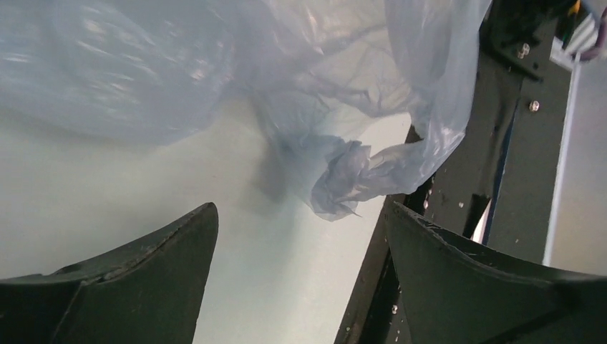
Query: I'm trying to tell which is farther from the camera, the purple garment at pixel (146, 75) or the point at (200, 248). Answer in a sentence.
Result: The camera can't see the purple garment from here.
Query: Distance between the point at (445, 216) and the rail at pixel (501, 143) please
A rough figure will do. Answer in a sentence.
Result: distance from the point at (445, 216) to the rail at pixel (501, 143) is roughly 9 centimetres
